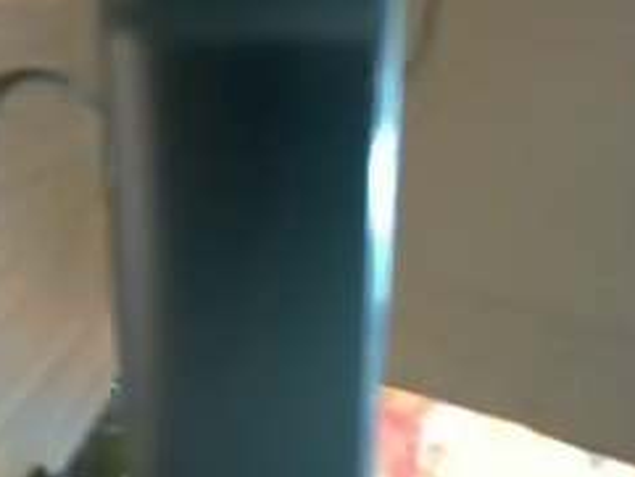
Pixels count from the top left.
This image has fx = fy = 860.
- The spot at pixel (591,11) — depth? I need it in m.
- Approximately 0.816 m.
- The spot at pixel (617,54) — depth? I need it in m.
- Approximately 0.828 m.
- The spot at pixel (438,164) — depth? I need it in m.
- Approximately 0.876 m.
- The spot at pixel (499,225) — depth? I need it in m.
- Approximately 0.895 m.
